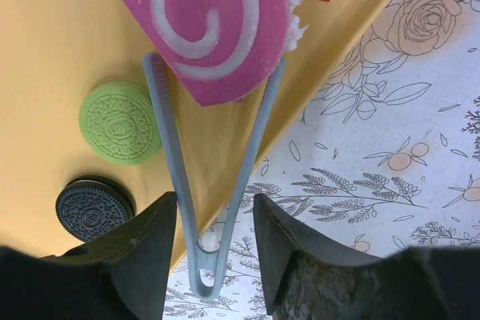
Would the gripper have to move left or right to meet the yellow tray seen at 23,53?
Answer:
left
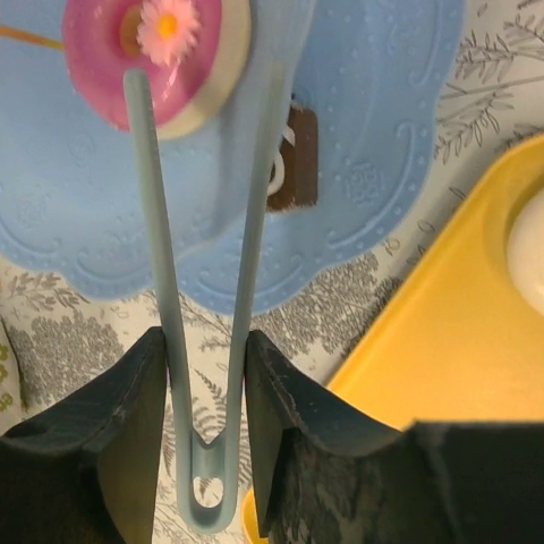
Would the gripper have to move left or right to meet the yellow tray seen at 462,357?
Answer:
right
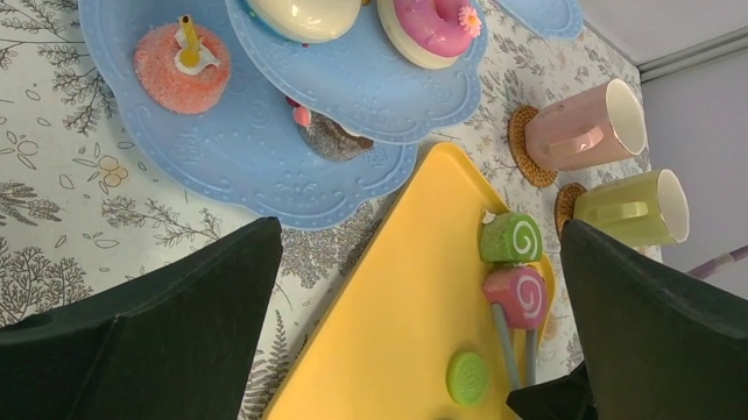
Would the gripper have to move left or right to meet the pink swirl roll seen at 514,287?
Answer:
right
